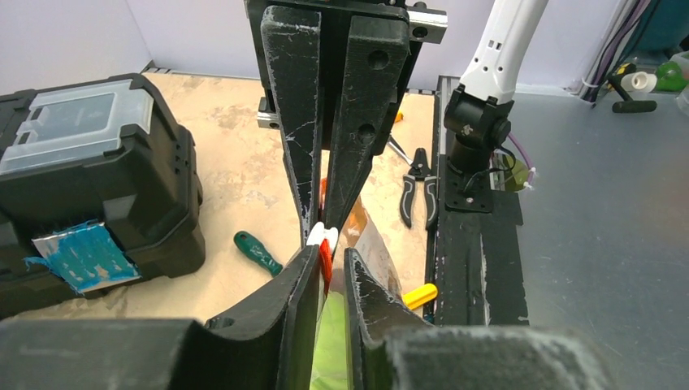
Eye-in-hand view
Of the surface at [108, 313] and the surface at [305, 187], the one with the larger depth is the surface at [108, 313].
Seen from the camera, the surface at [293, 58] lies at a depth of 0.130 meters.
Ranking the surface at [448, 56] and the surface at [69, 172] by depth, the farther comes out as the surface at [448, 56].
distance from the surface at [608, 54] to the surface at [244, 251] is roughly 0.750 meters
